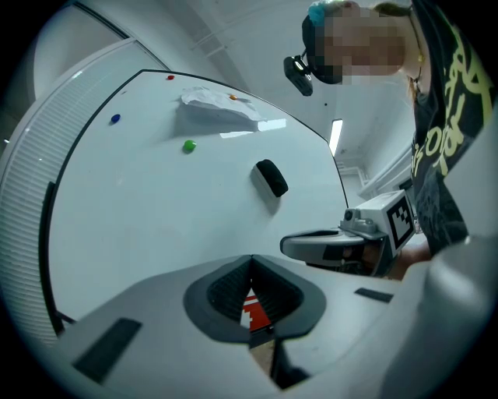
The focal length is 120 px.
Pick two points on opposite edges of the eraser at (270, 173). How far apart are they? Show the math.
Actual size ≈ 11.0 cm
Opposite edges: (262, 160), (283, 193)
Apparent size = sqrt((283 - 262)^2 + (193 - 160)^2) = 39 px
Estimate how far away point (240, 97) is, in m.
0.431
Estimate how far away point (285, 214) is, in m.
0.334
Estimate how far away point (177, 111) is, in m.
0.280
